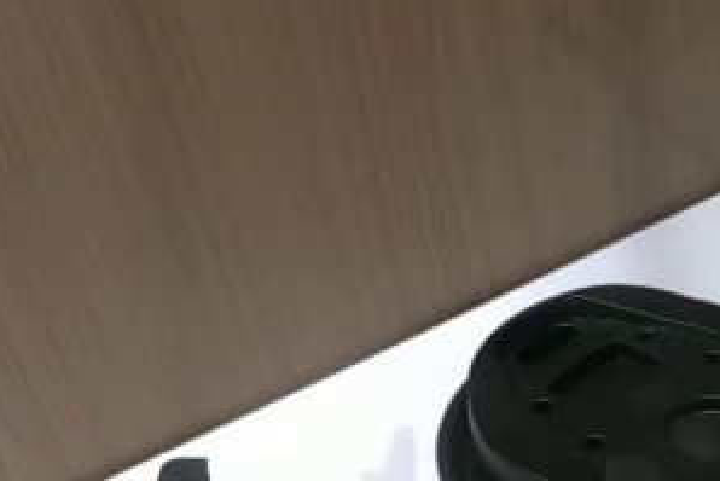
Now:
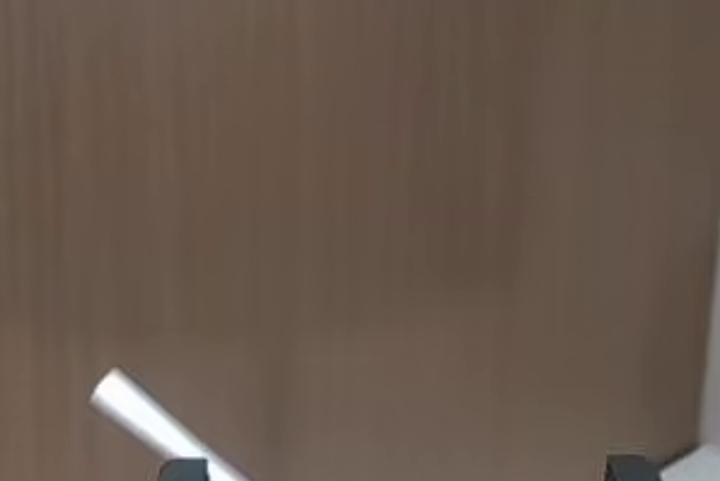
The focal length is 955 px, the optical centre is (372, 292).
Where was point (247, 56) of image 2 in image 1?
out of view
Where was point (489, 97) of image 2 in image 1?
out of view
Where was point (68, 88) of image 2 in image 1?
out of view
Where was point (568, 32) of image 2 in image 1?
out of view
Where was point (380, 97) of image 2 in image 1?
out of view
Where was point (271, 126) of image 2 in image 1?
out of view
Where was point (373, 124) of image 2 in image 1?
out of view
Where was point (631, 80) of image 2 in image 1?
out of view
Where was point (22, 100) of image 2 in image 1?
out of view
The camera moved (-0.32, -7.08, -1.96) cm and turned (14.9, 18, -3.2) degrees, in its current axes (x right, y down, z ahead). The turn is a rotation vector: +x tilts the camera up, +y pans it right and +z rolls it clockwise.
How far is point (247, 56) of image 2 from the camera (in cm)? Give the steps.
Match in image 1: out of view, so can't triangulate
Depth ≈ 33.2 cm
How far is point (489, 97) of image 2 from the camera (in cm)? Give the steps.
Match in image 1: out of view, so can't triangulate
Depth ≈ 43.2 cm
